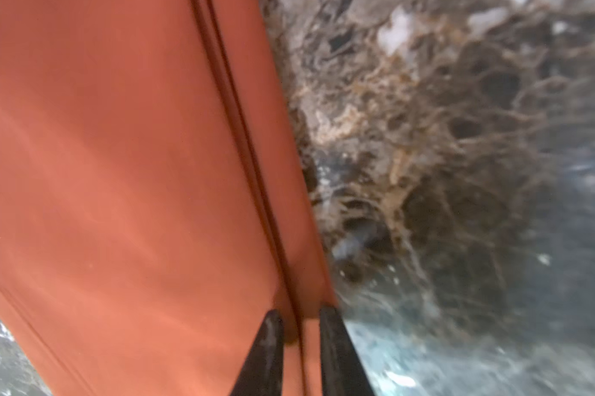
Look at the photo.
(1) I need to center on the cloth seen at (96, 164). Shift left or right?
Solution: left
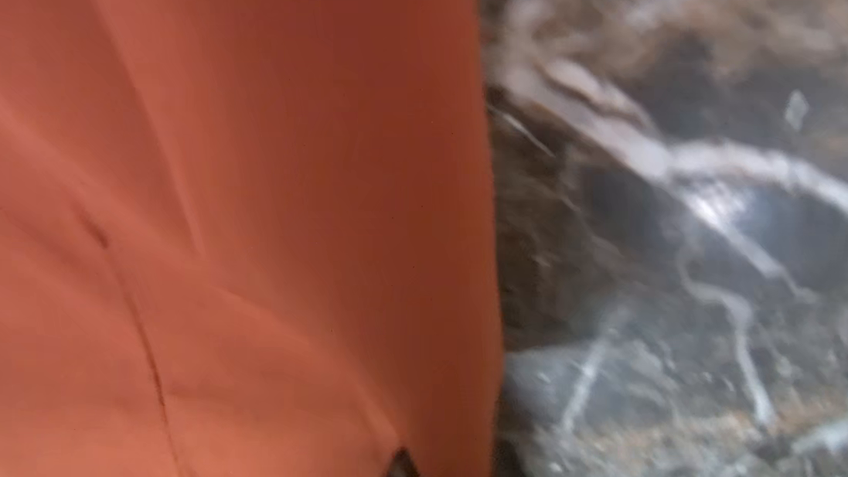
(2) I need to center on the cloth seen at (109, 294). Shift left or right?
Solution: left
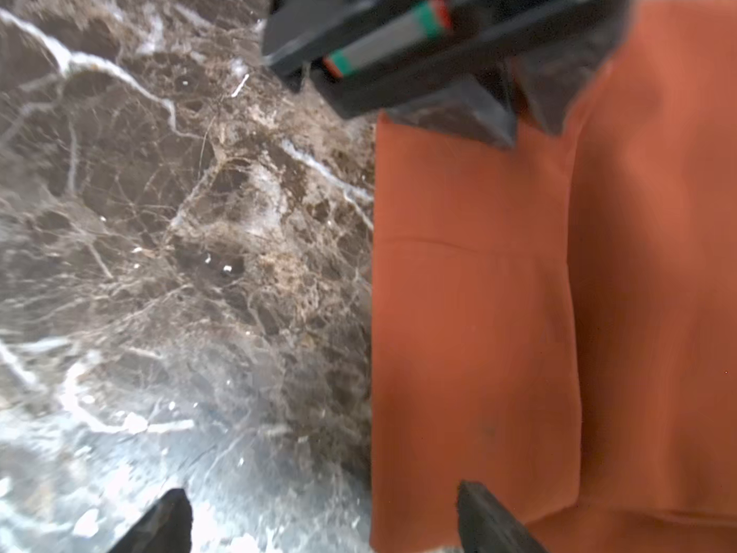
(3) I need to center on the cloth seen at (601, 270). Shift left or right?
Solution: right
